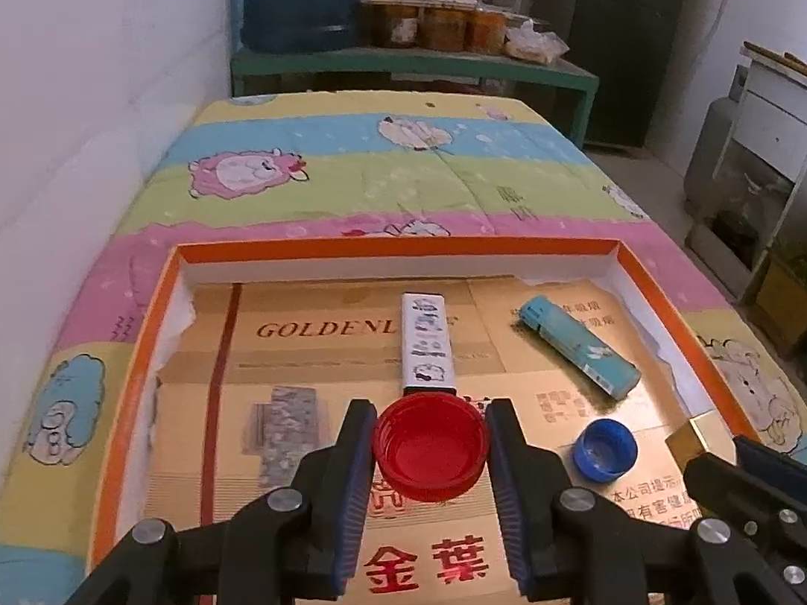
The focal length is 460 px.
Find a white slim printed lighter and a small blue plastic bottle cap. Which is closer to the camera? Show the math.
White slim printed lighter: pixel (428, 343), depth ≈ 23.3 cm
Small blue plastic bottle cap: pixel (603, 448), depth ≈ 20.3 cm
Depths: 20.3 < 23.3
Closer: small blue plastic bottle cap
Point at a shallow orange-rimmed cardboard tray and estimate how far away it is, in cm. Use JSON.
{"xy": [642, 287], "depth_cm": 28.3}
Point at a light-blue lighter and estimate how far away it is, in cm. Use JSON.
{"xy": [579, 345], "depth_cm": 24.7}
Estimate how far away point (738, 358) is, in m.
0.275
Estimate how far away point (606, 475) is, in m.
0.187
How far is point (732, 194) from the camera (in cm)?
128.2
